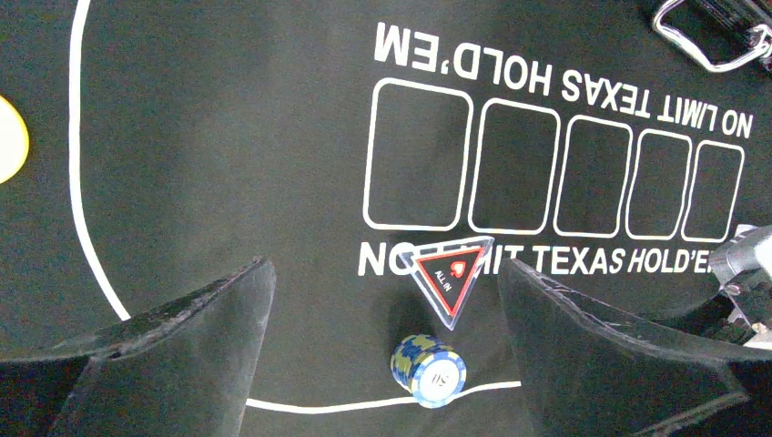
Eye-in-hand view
Tell me the gap between the fingertips and the yellow button at pixel <15, 137>. A rough figure will do. Write numbers in words.
Eighteen centimetres.

